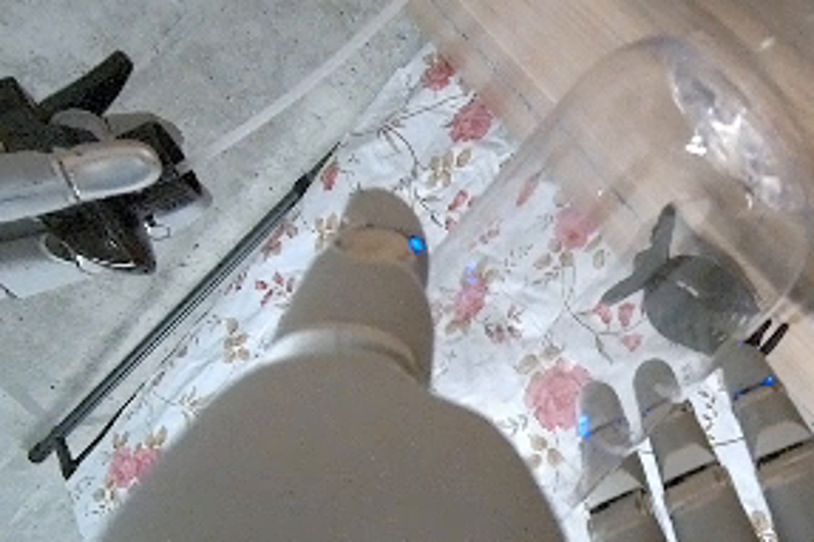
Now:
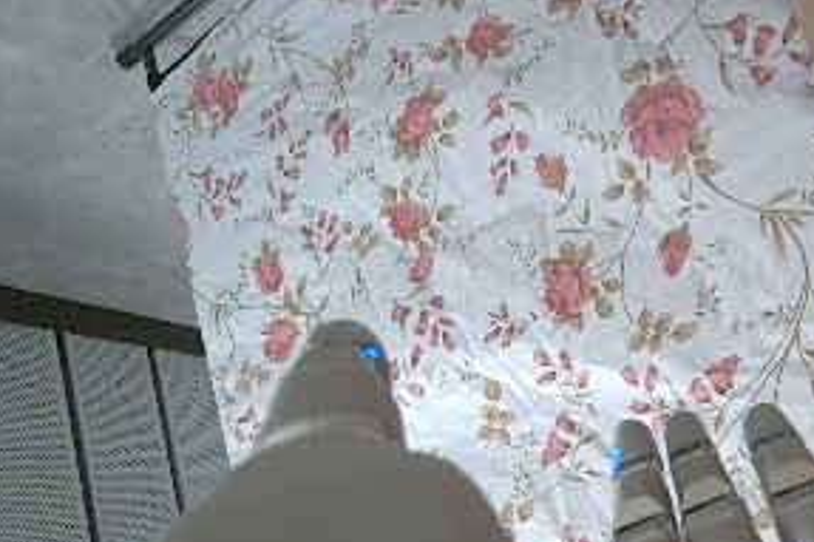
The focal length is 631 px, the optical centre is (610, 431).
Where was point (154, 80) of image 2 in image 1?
[68, 468]
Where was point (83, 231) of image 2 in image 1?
out of view
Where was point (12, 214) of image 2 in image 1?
out of view
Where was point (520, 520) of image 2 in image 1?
out of view
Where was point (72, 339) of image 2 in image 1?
out of view
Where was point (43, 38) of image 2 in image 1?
out of view
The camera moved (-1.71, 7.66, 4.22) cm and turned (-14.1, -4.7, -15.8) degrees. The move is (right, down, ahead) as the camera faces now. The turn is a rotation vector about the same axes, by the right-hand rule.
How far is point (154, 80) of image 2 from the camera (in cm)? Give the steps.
In image 1: (68, 468)
Lens distortion: small, but non-square pixels can throw off triangulation
Depth ≈ 94.5 cm
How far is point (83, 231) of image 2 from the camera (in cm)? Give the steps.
In image 1: out of view, so can't triangulate
Depth ≈ 127.9 cm
